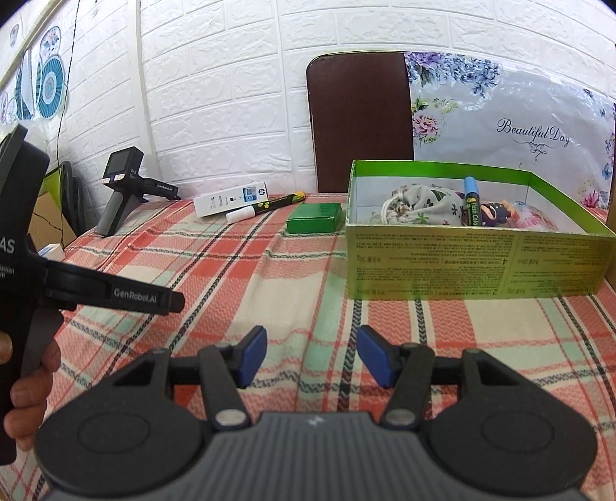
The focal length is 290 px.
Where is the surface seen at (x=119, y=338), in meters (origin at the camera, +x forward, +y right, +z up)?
(0.213, -0.180, -0.065)

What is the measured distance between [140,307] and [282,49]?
1.577ft

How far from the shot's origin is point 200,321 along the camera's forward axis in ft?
0.76

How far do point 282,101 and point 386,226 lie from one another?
385mm

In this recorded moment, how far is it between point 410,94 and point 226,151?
357 mm

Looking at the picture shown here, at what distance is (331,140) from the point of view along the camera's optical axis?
458mm

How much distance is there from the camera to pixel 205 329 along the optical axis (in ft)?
0.73

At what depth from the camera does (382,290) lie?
227 millimetres

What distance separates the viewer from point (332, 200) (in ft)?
1.50

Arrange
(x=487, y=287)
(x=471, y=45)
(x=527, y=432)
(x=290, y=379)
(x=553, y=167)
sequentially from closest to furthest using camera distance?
(x=527, y=432), (x=290, y=379), (x=487, y=287), (x=471, y=45), (x=553, y=167)

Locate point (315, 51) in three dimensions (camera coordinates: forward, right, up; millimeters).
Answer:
(390, -1, 369)

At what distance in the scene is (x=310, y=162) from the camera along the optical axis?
0.50 metres

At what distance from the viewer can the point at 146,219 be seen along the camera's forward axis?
471 millimetres

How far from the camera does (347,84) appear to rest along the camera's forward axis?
0.40 m

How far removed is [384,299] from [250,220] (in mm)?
258

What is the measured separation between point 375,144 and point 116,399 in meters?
0.48

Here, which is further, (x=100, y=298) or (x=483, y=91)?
(x=483, y=91)

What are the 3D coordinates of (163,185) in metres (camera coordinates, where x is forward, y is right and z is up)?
(0.504, -0.308, 0.165)

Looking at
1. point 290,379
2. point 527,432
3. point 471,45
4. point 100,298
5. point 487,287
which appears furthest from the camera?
point 471,45

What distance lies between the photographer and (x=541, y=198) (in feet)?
0.99

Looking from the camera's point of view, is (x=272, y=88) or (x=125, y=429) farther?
(x=272, y=88)

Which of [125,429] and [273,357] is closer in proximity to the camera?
[125,429]

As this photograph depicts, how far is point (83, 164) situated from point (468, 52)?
969mm
